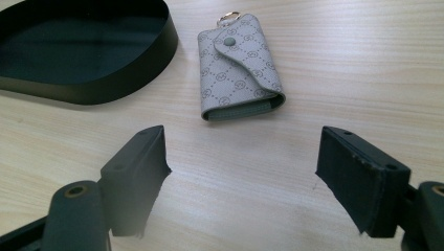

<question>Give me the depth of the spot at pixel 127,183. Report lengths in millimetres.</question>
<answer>67</answer>
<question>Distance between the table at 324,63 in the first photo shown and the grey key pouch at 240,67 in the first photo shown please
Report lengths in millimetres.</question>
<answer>79</answer>
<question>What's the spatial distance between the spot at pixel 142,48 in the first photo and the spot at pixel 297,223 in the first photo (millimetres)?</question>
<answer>233</answer>
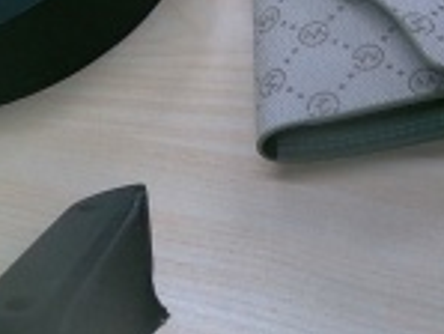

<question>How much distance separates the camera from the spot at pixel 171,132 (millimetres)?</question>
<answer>203</answer>
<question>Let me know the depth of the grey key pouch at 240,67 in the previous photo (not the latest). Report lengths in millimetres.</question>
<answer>183</answer>
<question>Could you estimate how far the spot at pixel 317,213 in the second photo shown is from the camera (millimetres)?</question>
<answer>172</answer>
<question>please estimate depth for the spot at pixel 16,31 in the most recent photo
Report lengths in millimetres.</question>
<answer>212</answer>
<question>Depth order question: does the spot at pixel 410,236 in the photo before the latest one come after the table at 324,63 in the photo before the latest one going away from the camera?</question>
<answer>no</answer>
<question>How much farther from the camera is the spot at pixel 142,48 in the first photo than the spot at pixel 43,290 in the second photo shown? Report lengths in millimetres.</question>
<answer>184</answer>
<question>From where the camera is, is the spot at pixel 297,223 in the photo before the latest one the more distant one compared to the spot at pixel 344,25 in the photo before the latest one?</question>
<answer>no</answer>
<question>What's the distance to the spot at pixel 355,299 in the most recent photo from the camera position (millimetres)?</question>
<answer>155</answer>
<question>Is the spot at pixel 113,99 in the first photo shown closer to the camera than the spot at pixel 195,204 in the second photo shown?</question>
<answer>no</answer>
